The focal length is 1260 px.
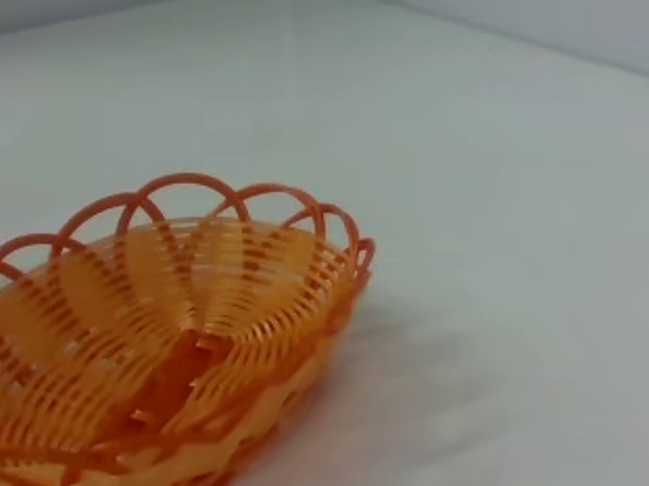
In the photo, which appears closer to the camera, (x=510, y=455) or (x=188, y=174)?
(x=510, y=455)

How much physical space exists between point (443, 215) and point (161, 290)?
0.468 ft

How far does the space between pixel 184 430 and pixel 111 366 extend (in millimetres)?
80

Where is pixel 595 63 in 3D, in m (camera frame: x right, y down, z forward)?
(0.149, -0.099, 0.701)

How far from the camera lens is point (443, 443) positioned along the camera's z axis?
14.79 inches

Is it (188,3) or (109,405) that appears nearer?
(109,405)

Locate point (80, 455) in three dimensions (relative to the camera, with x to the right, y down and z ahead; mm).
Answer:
(-62, 54, 321)

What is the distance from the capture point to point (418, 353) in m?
0.424

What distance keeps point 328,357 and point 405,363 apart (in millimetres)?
36

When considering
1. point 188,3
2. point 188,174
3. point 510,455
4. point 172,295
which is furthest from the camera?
point 188,3

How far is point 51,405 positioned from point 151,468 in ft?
0.250

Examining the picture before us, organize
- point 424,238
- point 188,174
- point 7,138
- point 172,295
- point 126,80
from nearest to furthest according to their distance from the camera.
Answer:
point 172,295, point 424,238, point 188,174, point 7,138, point 126,80

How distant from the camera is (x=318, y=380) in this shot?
1.346ft

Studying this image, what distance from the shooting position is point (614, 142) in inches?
23.24

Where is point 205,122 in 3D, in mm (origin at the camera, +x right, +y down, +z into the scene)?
(-63, -64, 663)

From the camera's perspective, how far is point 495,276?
472mm

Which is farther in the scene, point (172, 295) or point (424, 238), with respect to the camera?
point (424, 238)

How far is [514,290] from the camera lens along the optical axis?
46.1cm

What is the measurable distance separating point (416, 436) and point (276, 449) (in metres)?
0.042

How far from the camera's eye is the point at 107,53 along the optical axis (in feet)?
2.655

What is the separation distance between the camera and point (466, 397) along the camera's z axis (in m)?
0.398

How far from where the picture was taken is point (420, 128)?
0.629m

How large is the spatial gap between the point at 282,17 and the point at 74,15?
158 mm
